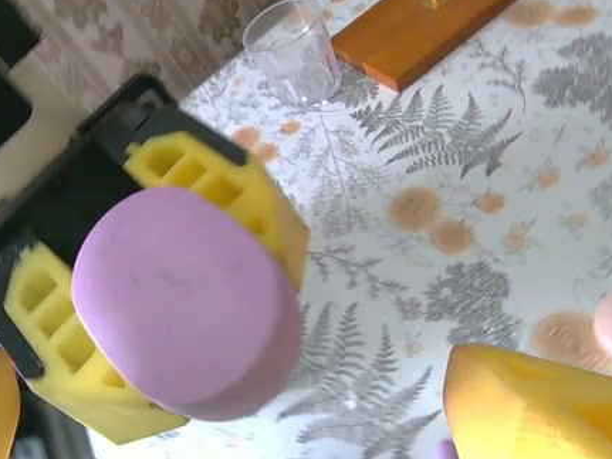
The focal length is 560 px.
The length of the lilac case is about 2 inches.
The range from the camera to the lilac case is 5 inches.
